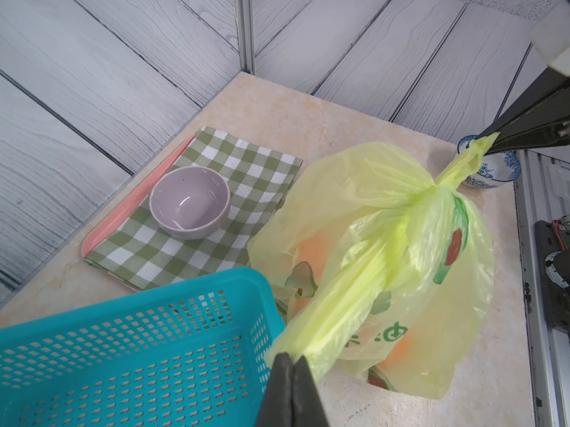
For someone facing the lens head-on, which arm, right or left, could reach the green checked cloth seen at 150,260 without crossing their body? Right
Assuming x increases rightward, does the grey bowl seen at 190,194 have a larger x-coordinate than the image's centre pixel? No
